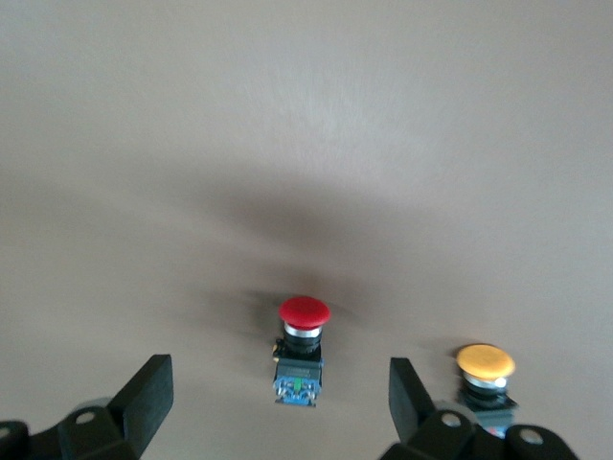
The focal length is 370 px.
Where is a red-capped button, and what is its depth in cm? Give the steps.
Location: (305, 313)
Edges: (279, 312), (329, 312)
Size in pixels = 329 − 279 = 50 px
Physical size ≈ 3.8 cm
Distance from the camera = focal length × physical size ÷ size in pixels = 370 × 3.8 ÷ 50 = 28.1 cm
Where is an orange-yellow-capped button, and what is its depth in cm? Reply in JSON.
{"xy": [488, 363], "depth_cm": 27.8}
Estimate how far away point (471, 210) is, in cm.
27.6
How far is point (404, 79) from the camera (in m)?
0.259
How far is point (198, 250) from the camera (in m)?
0.288
